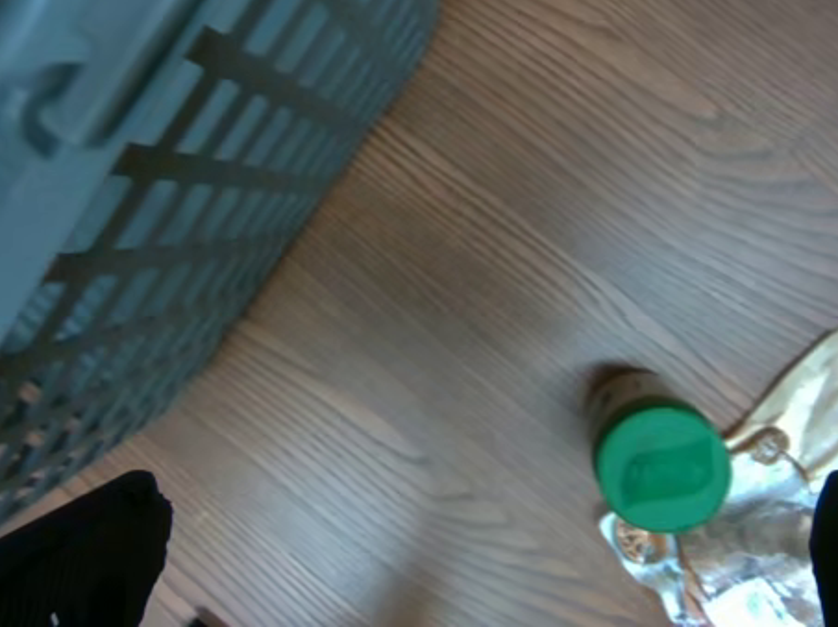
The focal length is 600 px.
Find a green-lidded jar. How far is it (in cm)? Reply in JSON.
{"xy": [663, 459], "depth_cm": 30.2}
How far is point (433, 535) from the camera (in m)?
0.409
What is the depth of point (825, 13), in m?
0.351
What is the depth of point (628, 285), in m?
0.378
